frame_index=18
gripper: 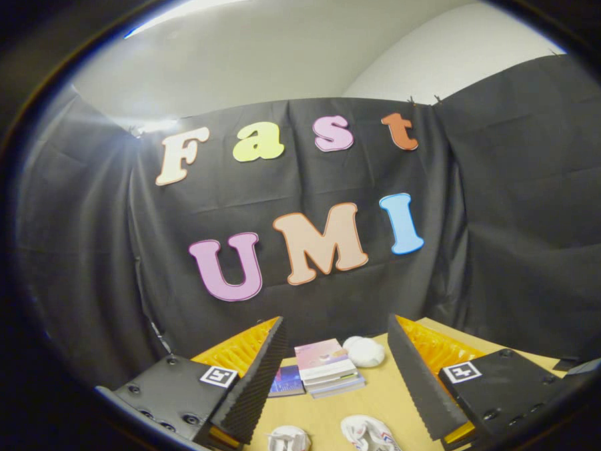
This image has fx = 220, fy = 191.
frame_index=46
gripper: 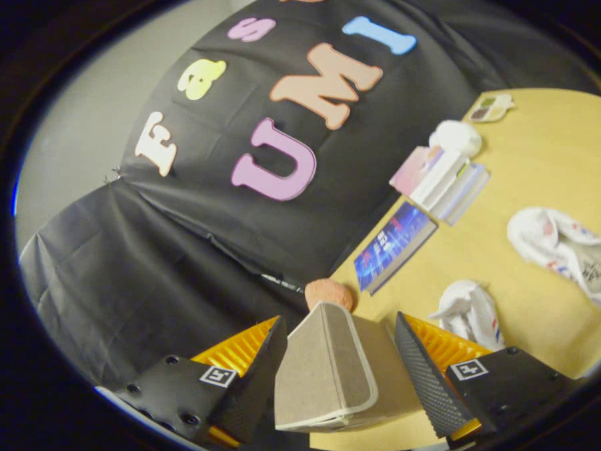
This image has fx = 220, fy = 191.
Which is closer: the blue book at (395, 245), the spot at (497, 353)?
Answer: The spot at (497, 353)
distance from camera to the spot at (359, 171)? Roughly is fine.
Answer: 821 mm
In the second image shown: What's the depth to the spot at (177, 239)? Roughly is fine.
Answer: 912 mm
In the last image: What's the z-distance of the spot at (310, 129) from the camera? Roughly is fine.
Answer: 775 mm
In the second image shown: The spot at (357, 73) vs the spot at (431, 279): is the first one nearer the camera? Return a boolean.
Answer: False
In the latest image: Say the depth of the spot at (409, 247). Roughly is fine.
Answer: 480 mm
